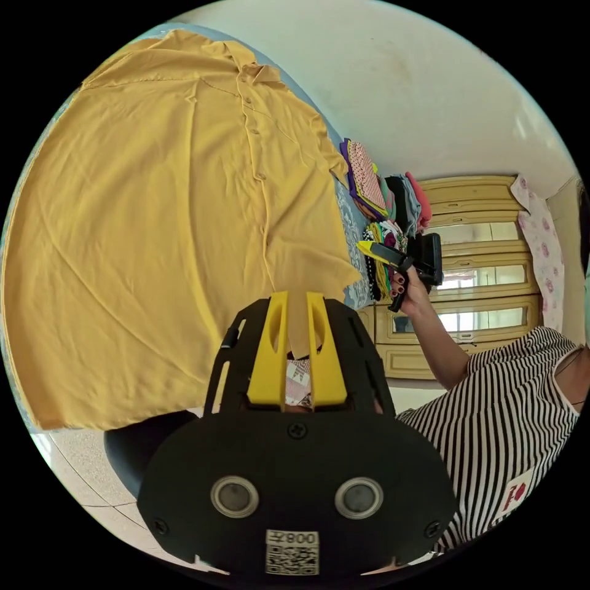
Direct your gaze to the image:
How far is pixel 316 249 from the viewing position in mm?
389

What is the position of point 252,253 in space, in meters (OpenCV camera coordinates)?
(-0.065, -0.069, 0.243)

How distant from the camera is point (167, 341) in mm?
138

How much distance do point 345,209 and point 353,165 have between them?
1.211ft

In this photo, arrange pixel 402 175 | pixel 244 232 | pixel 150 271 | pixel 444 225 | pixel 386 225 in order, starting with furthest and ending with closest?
1. pixel 444 225
2. pixel 402 175
3. pixel 386 225
4. pixel 244 232
5. pixel 150 271

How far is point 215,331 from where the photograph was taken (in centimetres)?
18.2

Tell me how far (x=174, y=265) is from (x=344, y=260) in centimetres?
45.4

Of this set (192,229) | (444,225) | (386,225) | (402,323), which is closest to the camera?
(192,229)

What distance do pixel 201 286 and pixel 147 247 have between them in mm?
73

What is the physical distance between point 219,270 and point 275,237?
0.410 ft

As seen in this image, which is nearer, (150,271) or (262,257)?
(150,271)

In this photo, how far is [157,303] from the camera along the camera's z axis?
0.445 ft

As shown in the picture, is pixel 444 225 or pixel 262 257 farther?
pixel 444 225

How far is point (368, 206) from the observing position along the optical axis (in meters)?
0.82

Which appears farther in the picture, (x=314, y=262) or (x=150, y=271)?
(x=314, y=262)

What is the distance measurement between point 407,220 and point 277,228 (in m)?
1.22

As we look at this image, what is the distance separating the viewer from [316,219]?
0.40m

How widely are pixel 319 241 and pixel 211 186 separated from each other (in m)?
0.28

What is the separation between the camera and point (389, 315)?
170.8 cm

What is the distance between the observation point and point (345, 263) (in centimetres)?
50.0

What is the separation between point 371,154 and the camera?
0.96 m

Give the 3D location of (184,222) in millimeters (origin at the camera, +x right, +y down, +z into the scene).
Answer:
(-127, -89, 159)

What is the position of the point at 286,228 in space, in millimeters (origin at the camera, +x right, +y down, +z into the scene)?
(-18, -135, 309)
